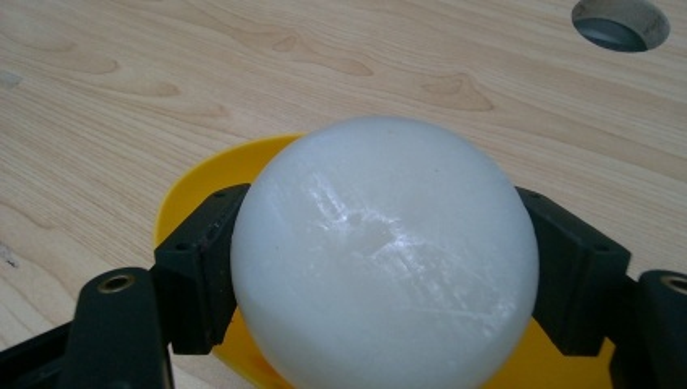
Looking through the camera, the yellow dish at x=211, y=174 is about 11.5 centimetres away.
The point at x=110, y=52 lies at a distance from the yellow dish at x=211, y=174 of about 17.4 centimetres.
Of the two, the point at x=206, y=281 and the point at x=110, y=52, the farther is the point at x=110, y=52.
